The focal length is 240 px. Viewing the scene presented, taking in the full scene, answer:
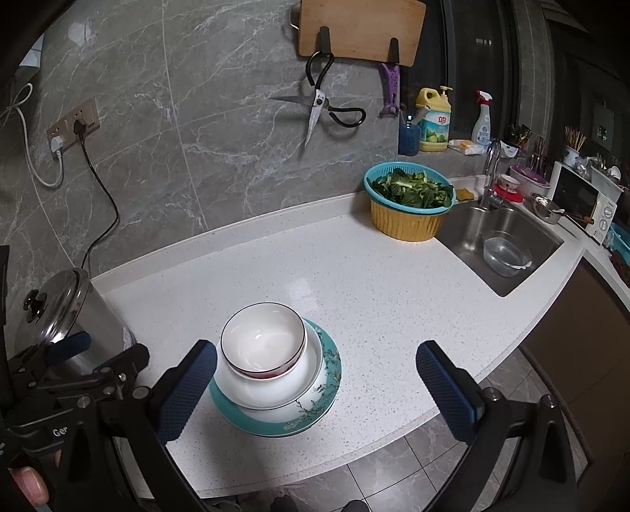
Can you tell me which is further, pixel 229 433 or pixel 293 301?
pixel 293 301

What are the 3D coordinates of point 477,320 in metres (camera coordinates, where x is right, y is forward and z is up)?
(0.349, 0.427, -0.097)

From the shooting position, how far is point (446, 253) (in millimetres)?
590

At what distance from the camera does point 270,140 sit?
0.54 m

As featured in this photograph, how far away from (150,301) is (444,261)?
789mm

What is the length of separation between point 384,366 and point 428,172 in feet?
2.00

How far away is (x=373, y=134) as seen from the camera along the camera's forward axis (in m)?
0.62

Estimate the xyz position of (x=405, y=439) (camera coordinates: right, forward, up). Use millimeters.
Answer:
(452, 933, -812)

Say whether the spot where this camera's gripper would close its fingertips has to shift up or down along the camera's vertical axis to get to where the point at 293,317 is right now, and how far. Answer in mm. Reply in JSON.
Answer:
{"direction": "down", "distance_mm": 28}

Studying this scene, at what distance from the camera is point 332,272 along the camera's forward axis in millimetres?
571

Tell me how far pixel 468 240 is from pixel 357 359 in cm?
88.6

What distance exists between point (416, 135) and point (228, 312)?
0.79 m

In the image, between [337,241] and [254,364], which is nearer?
[254,364]

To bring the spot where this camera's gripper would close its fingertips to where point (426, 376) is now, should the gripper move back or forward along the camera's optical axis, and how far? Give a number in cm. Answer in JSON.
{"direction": "back", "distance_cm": 3.4}

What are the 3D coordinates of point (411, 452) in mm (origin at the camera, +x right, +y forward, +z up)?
(472, 873, -865)

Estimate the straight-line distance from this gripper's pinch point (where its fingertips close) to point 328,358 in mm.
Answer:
252

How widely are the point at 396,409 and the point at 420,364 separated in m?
0.29

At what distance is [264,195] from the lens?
63.6 cm

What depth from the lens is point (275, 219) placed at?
2.240ft

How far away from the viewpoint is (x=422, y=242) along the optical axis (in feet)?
2.08

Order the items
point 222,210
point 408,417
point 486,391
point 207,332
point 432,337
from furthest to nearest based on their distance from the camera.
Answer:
point 222,210, point 207,332, point 432,337, point 408,417, point 486,391

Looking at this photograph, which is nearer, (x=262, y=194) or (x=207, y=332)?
(x=207, y=332)

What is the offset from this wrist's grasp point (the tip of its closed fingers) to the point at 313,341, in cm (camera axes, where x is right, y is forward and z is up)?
(-0.3, 21.6, -6.1)

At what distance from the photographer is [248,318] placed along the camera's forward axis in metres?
0.36

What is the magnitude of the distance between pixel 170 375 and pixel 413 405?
372mm

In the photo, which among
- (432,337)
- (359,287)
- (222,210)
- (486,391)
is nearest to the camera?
(486,391)

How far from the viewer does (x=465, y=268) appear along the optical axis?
54.5 cm
